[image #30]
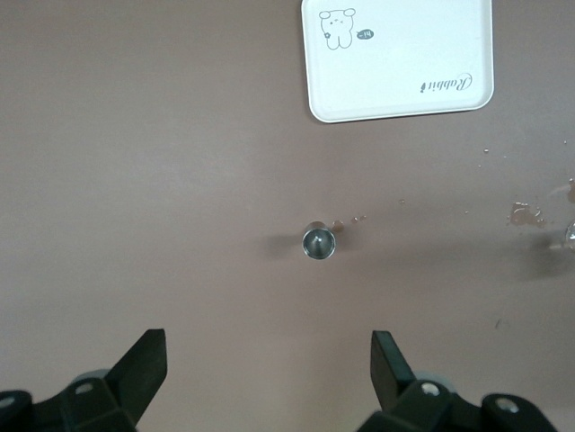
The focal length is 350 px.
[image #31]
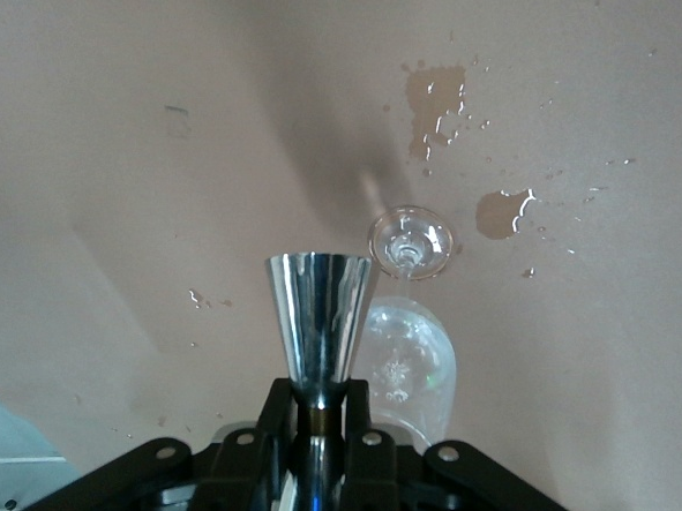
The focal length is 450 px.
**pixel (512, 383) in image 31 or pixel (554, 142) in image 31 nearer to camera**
pixel (554, 142) in image 31

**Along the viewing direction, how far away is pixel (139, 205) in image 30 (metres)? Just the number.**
0.622

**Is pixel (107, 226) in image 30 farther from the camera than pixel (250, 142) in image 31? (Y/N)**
Y.

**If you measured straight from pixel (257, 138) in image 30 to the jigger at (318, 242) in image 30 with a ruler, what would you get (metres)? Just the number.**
0.222

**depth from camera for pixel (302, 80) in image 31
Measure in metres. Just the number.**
0.318

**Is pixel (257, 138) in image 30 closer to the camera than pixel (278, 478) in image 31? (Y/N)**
N.

